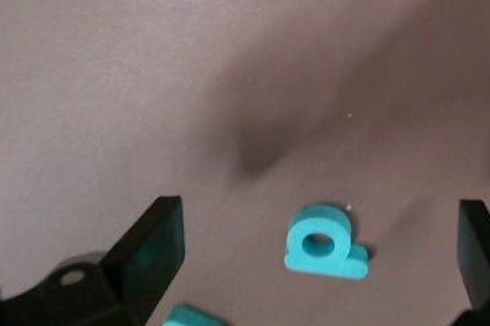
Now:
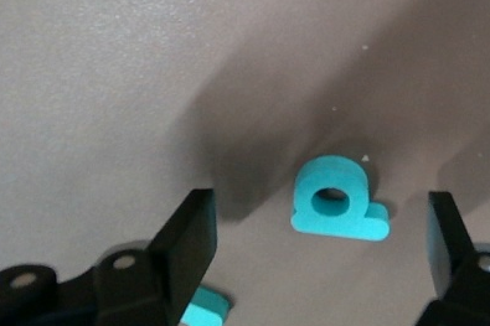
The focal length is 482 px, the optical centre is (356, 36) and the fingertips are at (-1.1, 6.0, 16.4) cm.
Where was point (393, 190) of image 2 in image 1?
[373, 233]
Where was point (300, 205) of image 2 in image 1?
[292, 246]
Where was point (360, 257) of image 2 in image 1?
[342, 294]
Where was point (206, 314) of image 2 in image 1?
out of view
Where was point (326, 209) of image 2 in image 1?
[314, 251]
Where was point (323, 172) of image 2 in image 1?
[312, 219]
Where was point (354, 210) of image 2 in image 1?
[338, 252]
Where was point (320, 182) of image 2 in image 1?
[310, 227]
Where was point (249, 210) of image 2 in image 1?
[249, 248]
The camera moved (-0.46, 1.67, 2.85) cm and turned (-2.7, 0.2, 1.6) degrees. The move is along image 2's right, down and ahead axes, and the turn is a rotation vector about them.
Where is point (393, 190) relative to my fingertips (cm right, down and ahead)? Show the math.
Match in image 1: (373, 233)
Lens distortion: small, but the point shifts too little to triangulate reliably
Depth by eye ≈ 15.9 cm
Right of the camera = (x - centre x) * depth / focal length = (393 - 356) * 15.9 / 482 = 1.2 cm
Down from the camera = (y - centre y) * depth / focal length = (190 - 36) * 15.9 / 482 = 5.1 cm
Offset = (right, down, depth) - fingertips = (1.2, 5.1, 15.9) - (-1.1, 6.0, 16.4) = (2.3, -0.9, -0.5) cm
Between the fingers? maybe
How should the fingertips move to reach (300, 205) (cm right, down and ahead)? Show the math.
Match in image 1: (292, 246)
Lens distortion: small, but the point shifts too little to triangulate reliably
Depth by eye ≈ 15.0 cm
Right of the camera = (x - centre x) * depth / focal length = (300 - 356) * 15.0 / 482 = -1.7 cm
Down from the camera = (y - centre y) * depth / focal length = (205 - 36) * 15.0 / 482 = 5.3 cm
Offset = (right, down, depth) - fingertips = (-1.7, 5.3, 15.0) - (-1.1, 6.0, 16.4) = (-0.6, -0.7, -1.4) cm
Between the fingers? yes
